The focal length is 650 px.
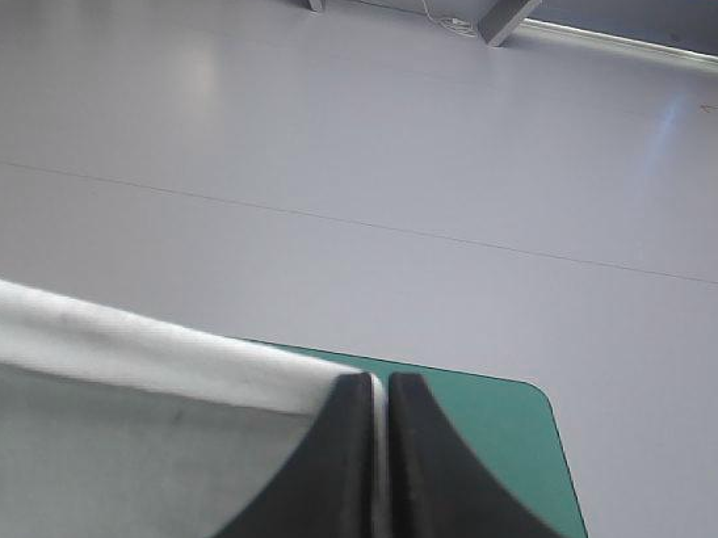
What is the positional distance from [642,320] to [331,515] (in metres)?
1.071

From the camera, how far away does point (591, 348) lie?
95.8cm

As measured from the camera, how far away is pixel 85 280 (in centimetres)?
87.7

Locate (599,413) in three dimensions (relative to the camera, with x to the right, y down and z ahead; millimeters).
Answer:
(311, 187, 845)

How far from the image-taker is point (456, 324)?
94.2 cm

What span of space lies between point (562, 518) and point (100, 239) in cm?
71.6

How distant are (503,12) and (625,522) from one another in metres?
1.796

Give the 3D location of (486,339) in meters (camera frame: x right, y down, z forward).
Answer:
(0.183, 0.101, 0.930)

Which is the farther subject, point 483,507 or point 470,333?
point 470,333

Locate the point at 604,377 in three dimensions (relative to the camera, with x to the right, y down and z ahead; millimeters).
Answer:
(343, 151, 910)

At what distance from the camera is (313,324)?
88.4cm

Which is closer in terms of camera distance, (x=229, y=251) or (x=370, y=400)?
(x=370, y=400)

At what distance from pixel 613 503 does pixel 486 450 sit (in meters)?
0.147

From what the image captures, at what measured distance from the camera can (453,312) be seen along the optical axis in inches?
38.01

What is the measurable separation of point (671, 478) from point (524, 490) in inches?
7.71

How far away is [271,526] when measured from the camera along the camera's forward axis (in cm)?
7.4

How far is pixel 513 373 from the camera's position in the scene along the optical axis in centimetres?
88.0

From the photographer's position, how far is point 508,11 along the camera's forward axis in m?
2.092

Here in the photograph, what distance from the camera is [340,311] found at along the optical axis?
91.8cm

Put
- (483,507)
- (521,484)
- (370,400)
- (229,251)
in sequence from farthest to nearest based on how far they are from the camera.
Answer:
(229,251)
(521,484)
(370,400)
(483,507)

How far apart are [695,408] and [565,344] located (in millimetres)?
185

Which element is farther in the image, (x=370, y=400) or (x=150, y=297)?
(x=150, y=297)

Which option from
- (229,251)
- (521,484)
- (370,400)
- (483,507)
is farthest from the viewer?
(229,251)
